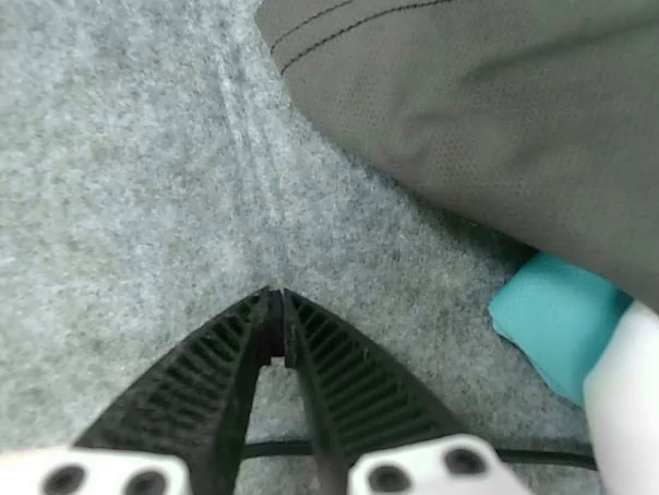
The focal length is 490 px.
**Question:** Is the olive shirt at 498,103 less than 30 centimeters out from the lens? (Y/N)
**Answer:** Y

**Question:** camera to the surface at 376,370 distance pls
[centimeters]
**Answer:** Approx. 10.5 centimeters

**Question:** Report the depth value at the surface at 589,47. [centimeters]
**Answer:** Approx. 15.6 centimeters

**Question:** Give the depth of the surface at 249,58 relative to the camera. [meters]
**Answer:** Approx. 0.153 meters

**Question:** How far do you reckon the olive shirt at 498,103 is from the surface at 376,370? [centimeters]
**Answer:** Approx. 9.3 centimeters

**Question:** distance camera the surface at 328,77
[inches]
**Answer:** Approx. 6.0 inches

